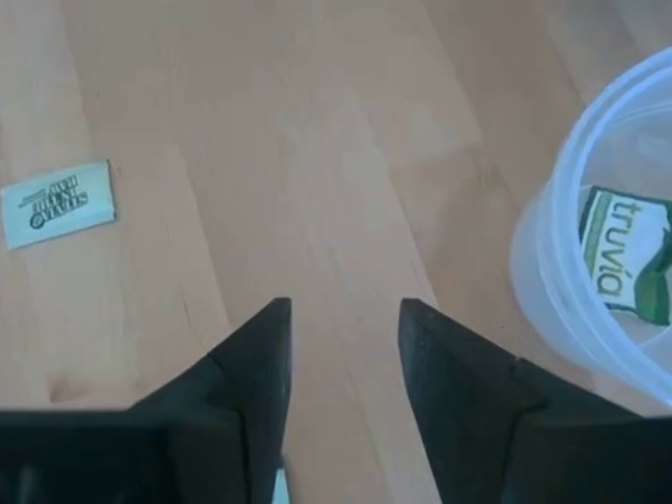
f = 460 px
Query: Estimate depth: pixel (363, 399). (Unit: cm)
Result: 20.0 cm
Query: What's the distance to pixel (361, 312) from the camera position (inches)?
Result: 8.2 in
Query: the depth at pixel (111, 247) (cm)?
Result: 21.9 cm
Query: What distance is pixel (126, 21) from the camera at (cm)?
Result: 24.4 cm
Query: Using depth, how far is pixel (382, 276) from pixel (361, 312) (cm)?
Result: 1.9 cm
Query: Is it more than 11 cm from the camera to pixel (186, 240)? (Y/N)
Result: Y
